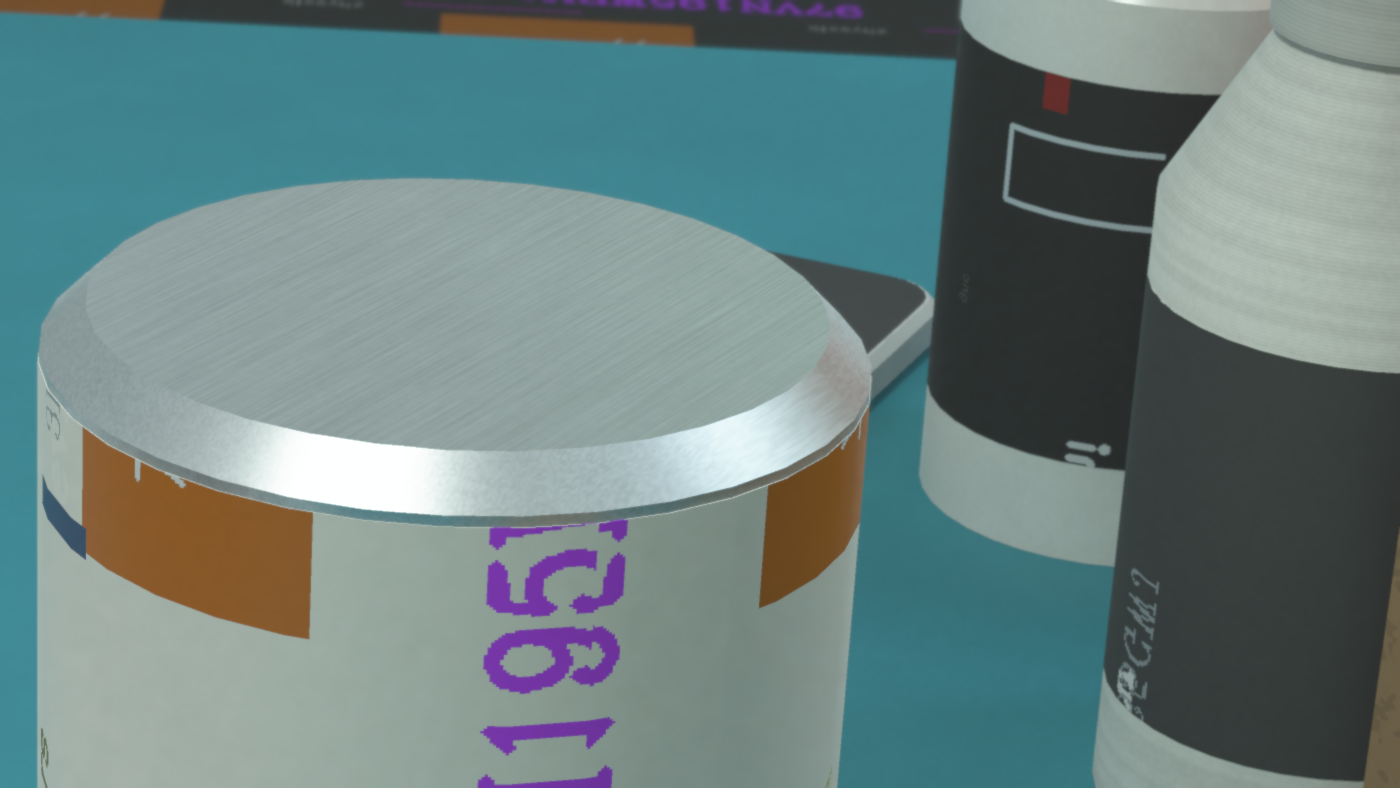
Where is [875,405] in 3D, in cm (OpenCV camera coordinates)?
(2.7, 0.2, 63.7)

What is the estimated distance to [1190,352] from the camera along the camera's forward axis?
1.600ft

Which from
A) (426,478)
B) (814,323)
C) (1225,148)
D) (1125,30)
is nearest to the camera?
(426,478)

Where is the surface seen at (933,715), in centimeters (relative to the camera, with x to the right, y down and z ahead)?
(3.1, 4.2, 53.9)

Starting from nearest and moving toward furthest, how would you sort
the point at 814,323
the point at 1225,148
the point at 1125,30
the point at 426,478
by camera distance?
the point at 426,478 < the point at 814,323 < the point at 1225,148 < the point at 1125,30

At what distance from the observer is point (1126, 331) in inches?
22.54

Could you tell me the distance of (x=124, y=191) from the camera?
2.312 feet

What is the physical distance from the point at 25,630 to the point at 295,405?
215mm

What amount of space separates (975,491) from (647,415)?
0.255 metres

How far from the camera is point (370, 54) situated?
78.4 centimetres

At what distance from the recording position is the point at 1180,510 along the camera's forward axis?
49.4 cm

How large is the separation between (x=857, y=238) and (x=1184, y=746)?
0.715 ft

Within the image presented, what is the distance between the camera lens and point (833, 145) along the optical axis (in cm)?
75.1

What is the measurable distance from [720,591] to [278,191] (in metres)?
0.071

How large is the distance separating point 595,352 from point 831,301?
0.301 meters

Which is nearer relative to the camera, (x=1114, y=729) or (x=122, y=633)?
(x=122, y=633)

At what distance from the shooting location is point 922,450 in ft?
2.000

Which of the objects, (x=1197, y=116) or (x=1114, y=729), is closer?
(x=1114, y=729)

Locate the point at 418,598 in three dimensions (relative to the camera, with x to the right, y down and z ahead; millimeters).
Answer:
(-23, 17, 334)

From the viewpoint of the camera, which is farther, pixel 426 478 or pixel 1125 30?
pixel 1125 30

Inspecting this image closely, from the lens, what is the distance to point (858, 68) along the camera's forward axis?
2.608 ft

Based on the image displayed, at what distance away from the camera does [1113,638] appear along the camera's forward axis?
514mm

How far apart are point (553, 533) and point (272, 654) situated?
0.026m
